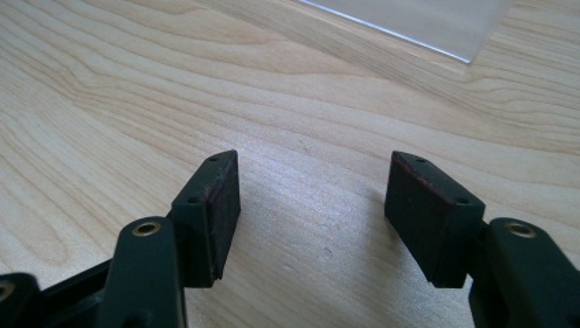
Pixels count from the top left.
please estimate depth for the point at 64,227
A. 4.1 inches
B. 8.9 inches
A. 4.1 inches
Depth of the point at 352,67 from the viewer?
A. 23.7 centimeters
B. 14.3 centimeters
B. 14.3 centimeters
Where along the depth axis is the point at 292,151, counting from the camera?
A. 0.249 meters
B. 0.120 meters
B. 0.120 meters
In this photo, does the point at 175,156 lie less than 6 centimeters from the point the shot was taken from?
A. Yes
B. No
B. No
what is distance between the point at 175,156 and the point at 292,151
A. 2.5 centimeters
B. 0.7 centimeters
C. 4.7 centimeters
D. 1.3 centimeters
C. 4.7 centimeters
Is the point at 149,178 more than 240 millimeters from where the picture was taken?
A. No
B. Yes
A. No
